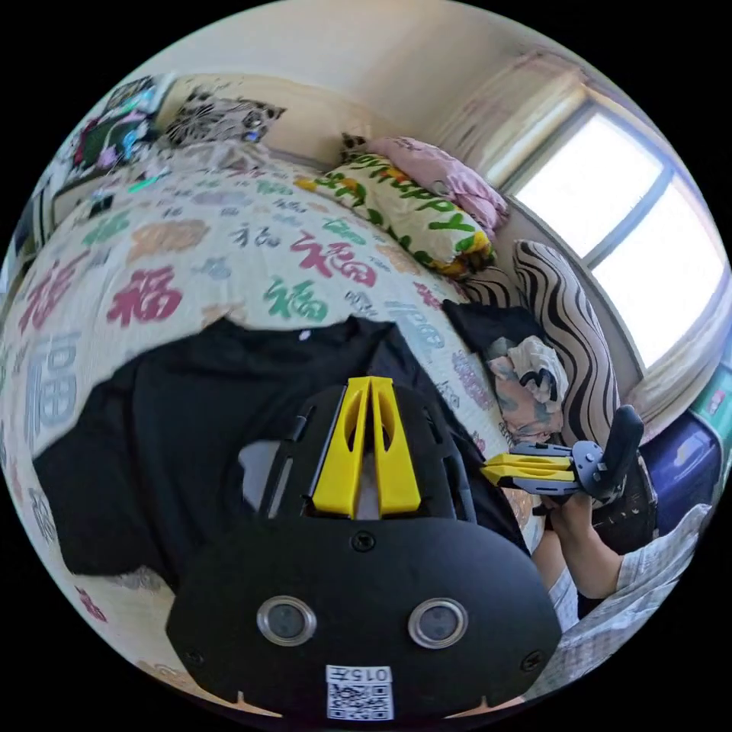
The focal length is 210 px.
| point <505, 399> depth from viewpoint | 48.7 centimetres |
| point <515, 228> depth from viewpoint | 83.1 centimetres |
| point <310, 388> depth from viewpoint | 24.9 centimetres |
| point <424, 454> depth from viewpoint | 7.5 centimetres |
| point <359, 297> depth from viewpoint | 40.0 centimetres |
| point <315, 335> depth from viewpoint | 28.3 centimetres |
